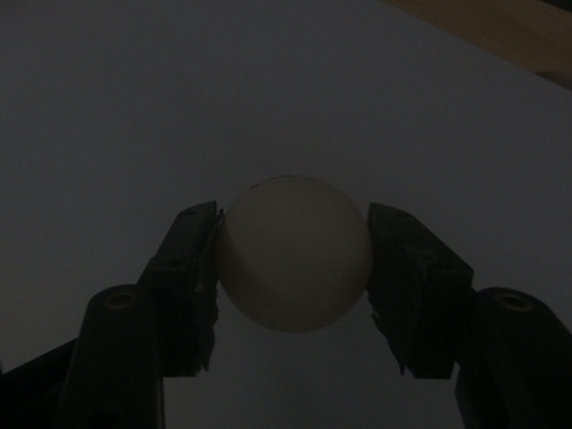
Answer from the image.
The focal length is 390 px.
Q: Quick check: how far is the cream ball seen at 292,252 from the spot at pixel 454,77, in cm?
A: ~21.9 centimeters
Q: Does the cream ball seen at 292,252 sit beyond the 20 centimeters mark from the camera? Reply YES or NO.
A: NO
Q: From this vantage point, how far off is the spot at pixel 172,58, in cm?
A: Somewhere near 25.1 centimeters.
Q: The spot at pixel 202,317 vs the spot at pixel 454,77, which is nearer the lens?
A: Closer: the spot at pixel 202,317
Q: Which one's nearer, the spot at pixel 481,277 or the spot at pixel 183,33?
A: The spot at pixel 481,277 is closer to the camera.
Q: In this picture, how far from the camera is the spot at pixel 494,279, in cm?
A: Around 20.2 centimeters.
